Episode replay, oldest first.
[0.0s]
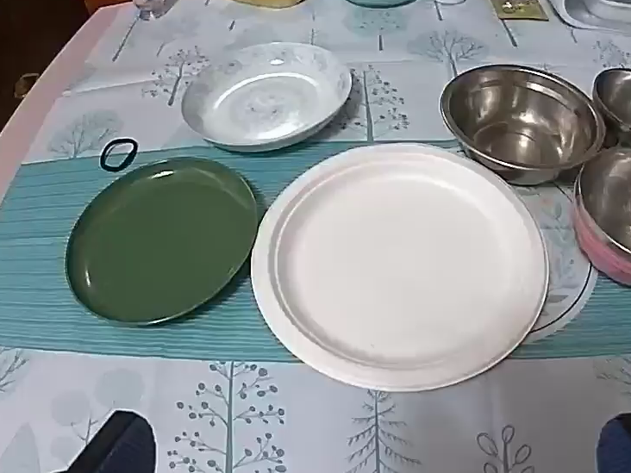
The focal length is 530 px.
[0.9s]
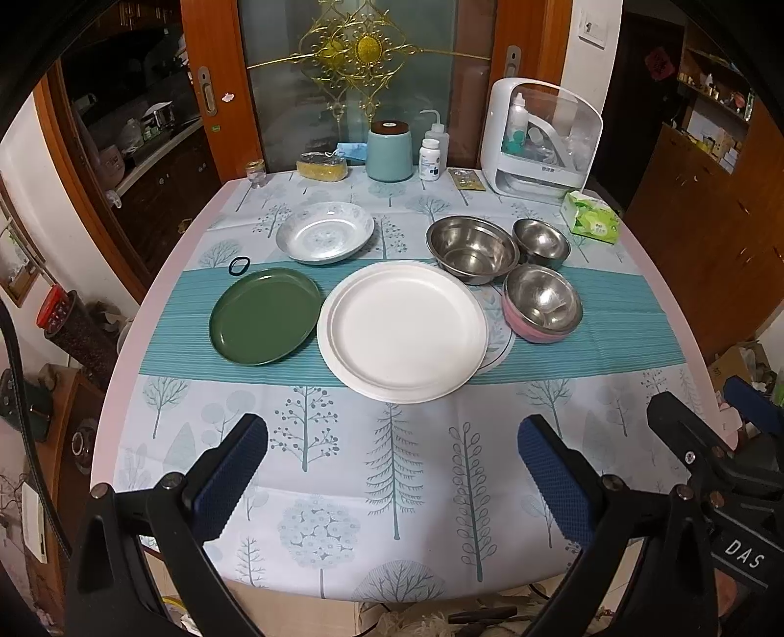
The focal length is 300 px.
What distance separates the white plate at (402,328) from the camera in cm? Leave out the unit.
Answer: 40.9
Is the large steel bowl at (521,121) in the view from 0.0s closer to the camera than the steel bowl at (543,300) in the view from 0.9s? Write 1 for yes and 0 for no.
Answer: 0
